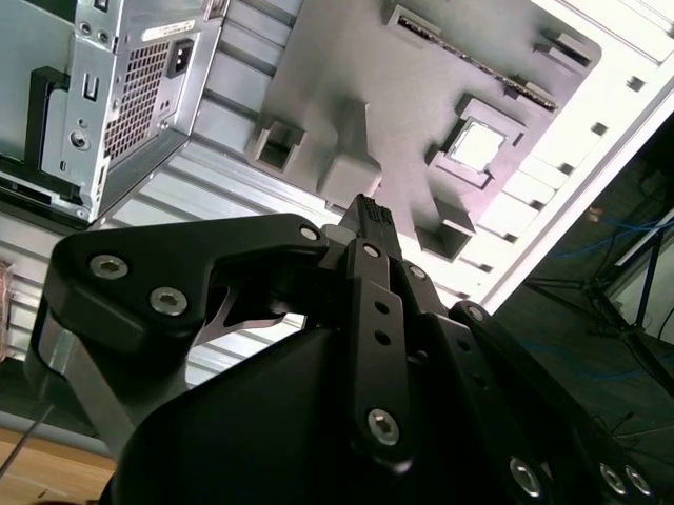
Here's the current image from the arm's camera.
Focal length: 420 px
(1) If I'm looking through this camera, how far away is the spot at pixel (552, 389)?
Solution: 0.102m
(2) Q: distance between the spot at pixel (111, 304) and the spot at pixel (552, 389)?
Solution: 0.100m
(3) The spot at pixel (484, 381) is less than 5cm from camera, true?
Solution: no
